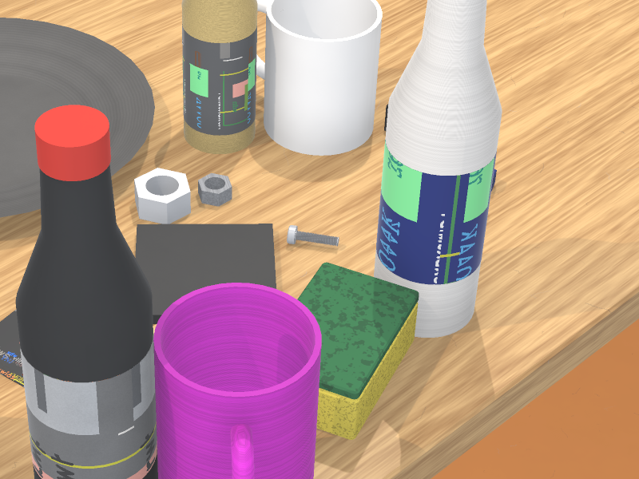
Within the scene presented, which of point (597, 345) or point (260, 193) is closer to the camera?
point (597, 345)

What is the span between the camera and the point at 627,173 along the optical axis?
1.013m

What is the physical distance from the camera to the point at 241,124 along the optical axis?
100.2 cm

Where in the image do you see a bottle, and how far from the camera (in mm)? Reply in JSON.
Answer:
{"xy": [85, 316], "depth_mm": 661}

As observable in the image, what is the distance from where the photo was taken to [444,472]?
74.68 inches

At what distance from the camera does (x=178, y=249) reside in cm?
92.2

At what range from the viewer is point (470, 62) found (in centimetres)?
78.3

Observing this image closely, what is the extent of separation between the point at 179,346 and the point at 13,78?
388 mm

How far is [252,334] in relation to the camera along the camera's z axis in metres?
0.752

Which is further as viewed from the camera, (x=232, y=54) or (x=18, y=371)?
(x=232, y=54)

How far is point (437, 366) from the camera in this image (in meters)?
0.863

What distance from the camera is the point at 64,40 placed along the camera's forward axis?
1078 mm

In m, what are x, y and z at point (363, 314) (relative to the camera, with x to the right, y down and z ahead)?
(0.024, 0.041, 0.839)

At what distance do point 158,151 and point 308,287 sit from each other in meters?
0.202

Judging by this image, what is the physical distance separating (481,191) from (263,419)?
20.6 cm

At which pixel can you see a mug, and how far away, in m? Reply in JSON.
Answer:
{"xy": [320, 73], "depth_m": 0.973}

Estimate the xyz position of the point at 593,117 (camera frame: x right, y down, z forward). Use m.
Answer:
(0.187, -0.083, 1.061)

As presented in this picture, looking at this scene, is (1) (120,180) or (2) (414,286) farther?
(1) (120,180)

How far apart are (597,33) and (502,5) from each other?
7.5cm
